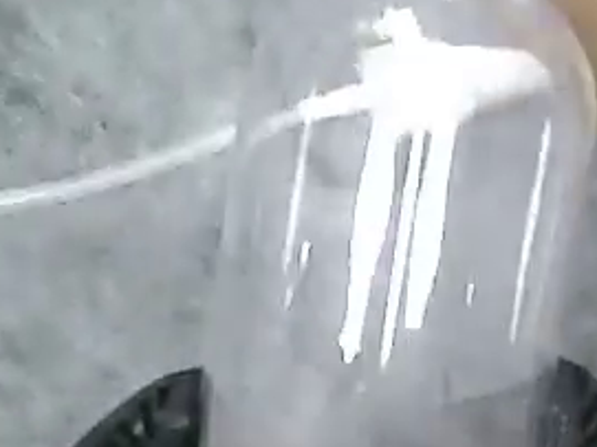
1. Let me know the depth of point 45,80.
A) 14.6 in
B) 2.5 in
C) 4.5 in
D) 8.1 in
D
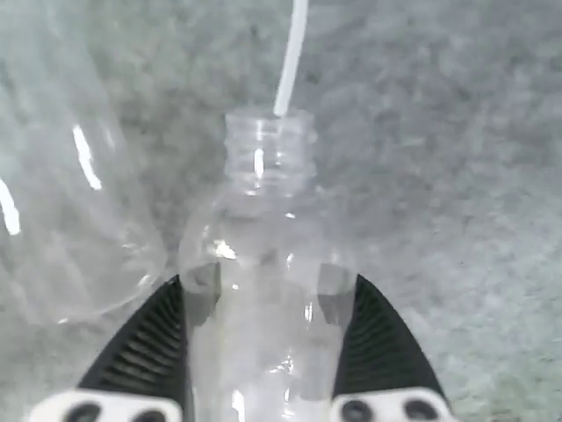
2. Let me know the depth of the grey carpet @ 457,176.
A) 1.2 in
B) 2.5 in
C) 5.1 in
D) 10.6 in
C
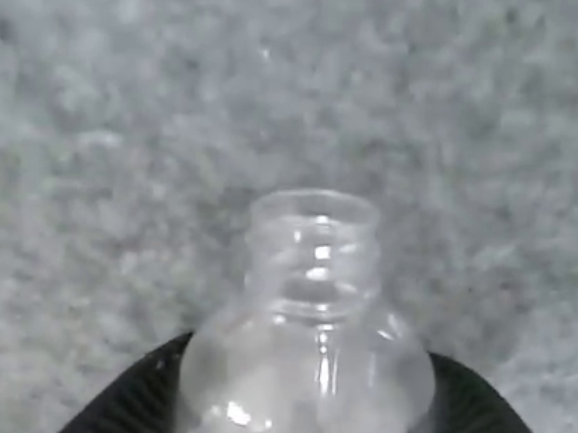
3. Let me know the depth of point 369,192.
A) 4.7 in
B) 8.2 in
A
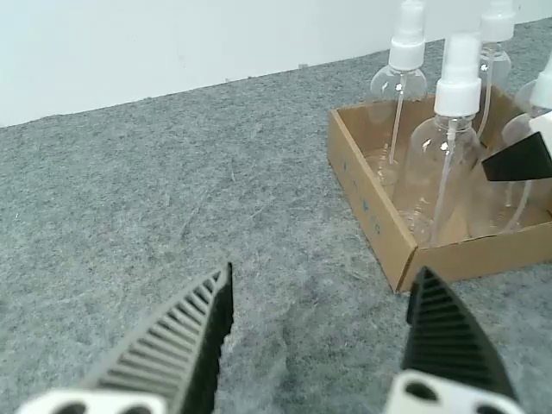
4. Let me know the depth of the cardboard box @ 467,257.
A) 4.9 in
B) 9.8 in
B
